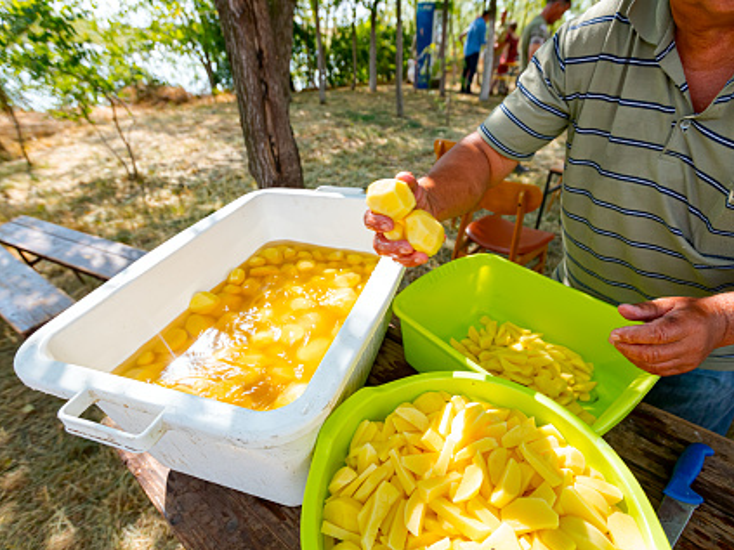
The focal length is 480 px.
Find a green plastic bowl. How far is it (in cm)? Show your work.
Pixel: (524, 309)
Endpoints: (406, 288), (656, 379)
Apparent span = sqrt((656 - 406)^2 + (379 - 288)^2) = 266 px
True span ≈ 42.6 cm
Depth = focal length * true span / apparent span = 480 * 42.6 / 266 = 76.9 cm
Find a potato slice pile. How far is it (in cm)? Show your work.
Pixel: (531, 363)
Endpoints: (469, 332), (594, 396)
Apparent span = sqrt((594 - 469)^2 + (396 - 332)^2) = 140 px
True span ≈ 20.2 cm
Depth = focal length * true span / apparent span = 480 * 20.2 / 140 = 69.3 cm
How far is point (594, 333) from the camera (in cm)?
73.1
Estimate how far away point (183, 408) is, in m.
0.486
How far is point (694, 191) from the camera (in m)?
0.643
